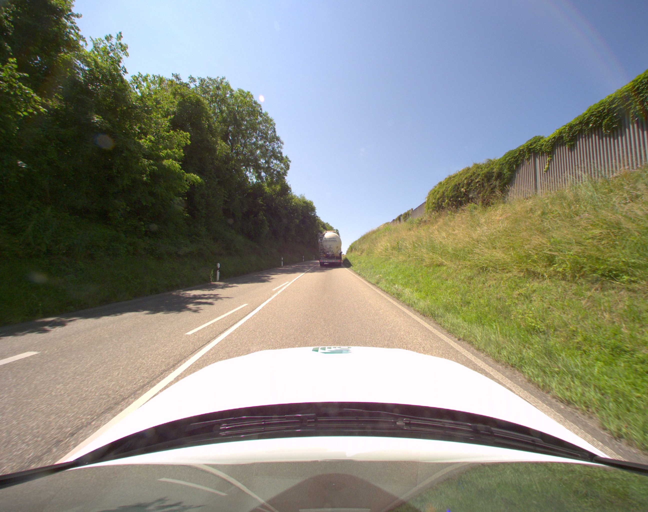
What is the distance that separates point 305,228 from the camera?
52956 millimetres

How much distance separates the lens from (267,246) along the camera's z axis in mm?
29628

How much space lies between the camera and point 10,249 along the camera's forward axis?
23.0 ft

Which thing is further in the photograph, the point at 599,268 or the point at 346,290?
the point at 346,290

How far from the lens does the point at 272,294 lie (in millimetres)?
9562

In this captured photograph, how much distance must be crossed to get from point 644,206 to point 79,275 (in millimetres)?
15238

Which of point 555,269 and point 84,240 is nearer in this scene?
point 555,269

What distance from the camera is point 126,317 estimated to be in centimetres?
603

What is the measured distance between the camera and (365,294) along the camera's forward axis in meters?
9.54

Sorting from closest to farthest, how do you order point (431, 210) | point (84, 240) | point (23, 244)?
point (23, 244) → point (84, 240) → point (431, 210)

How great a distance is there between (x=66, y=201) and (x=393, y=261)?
16.7 metres

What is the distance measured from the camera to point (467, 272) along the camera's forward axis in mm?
8336

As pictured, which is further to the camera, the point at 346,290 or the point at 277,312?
the point at 346,290

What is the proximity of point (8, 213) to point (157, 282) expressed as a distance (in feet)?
15.3

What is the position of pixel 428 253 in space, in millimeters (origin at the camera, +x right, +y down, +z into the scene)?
(4758, -70, 11552)

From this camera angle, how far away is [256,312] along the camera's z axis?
21.4 feet

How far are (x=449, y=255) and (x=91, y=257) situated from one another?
14265mm

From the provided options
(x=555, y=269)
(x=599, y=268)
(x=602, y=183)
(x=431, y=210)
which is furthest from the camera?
(x=431, y=210)

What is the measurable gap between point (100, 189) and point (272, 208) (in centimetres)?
2363

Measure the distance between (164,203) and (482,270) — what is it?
618 inches

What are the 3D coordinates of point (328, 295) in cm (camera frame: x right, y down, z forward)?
(1, 153, 924)

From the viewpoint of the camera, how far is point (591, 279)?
481 centimetres

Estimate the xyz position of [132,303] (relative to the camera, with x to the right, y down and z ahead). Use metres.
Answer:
(-6.13, 1.52, 7.59)
